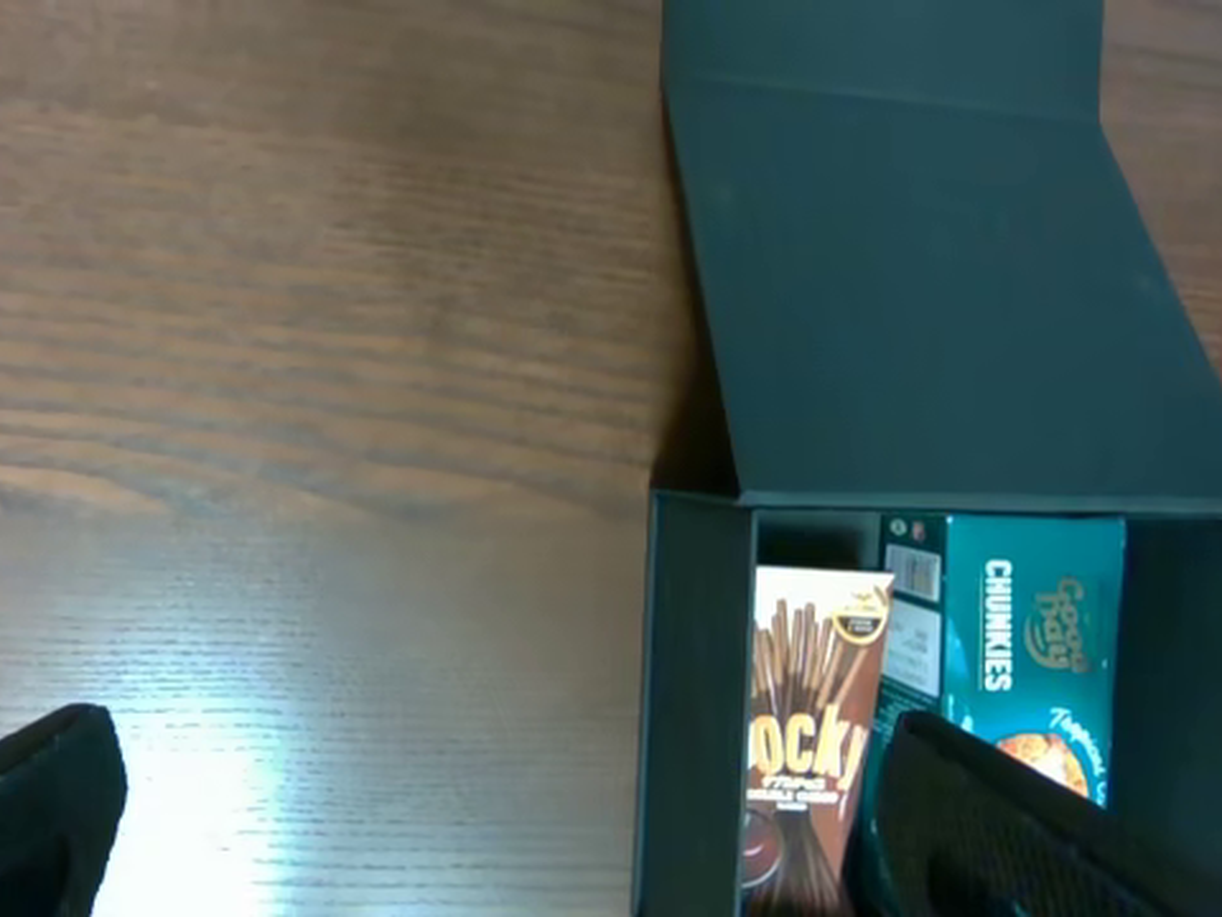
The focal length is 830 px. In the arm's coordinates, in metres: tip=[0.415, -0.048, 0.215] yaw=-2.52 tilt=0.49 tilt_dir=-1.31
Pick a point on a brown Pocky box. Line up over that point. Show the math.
Brown Pocky box: at (818, 607)
Going straight down, the gripper lands at: (381, 545)
Error right in the image ~ 0.161 m
Error up in the image ~ -0.021 m
Image right, in the arm's axes = (cos(yaw), sin(yaw)) = (cos(-2.52), sin(-2.52)) = (-0.813, -0.582)
Image up, in the arm's axes = (-sin(yaw), cos(yaw)) = (0.582, -0.813)
Move = error right * image right + error up * image up = 0.161 * (-0.813, -0.582) + (-0.021) * (0.582, -0.813) = (-0.143, -0.077) m
New position = tip + move = (0.415, -0.048) + (-0.143, -0.077) = (0.272, -0.125) m
Length of the move = sqrt((-0.143)**2 + (-0.077)**2) = 0.162 m
Already lined up (within 0.02 m)? 0.162 >= 0.02, so no
